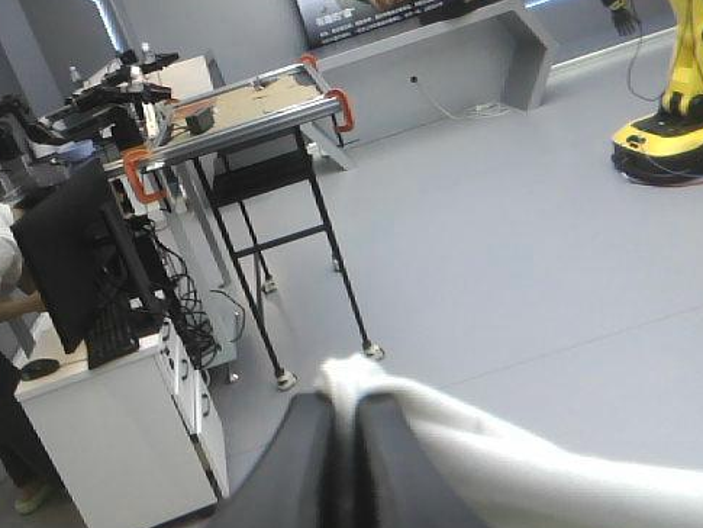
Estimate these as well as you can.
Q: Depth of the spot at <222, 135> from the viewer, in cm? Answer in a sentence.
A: Along the camera's viewing axis, the spot at <222, 135> is 222.4 centimetres out.
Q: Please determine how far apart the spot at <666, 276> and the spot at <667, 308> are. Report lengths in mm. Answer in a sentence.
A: Going straight from the spot at <666, 276> to the spot at <667, 308> covers 226 millimetres.
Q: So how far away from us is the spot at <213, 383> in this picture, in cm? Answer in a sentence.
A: Looking through the camera, the spot at <213, 383> is about 284.4 centimetres away.
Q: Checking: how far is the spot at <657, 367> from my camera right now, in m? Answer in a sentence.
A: The distance between the lens and the spot at <657, 367> is 2.180 metres.
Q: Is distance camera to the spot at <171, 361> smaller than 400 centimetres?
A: Yes.
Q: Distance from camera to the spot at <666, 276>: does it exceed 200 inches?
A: No.
